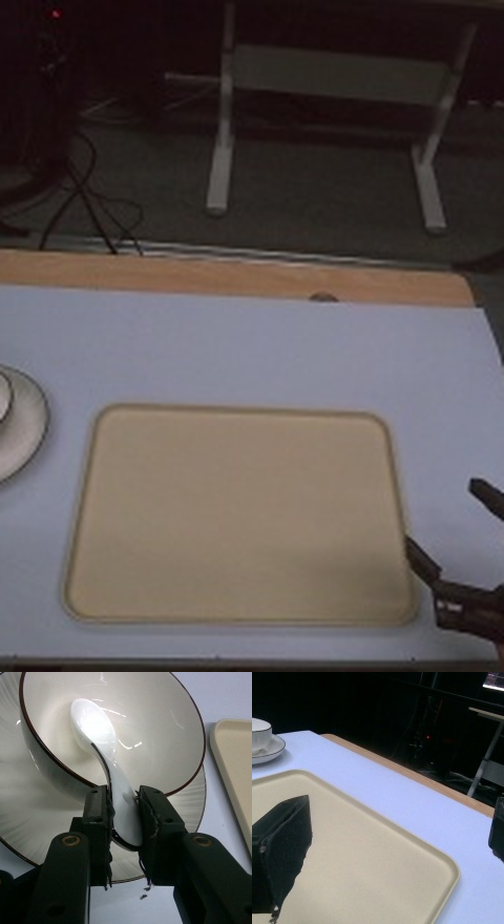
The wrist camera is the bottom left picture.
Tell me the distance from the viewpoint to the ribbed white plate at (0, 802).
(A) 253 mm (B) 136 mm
B

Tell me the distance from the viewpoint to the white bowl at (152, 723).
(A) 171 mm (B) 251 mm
A

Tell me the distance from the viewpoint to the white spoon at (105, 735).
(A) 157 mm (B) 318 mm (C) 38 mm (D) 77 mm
A

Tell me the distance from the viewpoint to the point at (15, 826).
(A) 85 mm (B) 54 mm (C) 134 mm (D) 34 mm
C

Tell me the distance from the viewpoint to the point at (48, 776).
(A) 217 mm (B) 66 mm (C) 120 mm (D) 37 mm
C

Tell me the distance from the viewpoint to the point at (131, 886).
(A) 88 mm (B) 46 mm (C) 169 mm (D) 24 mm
C

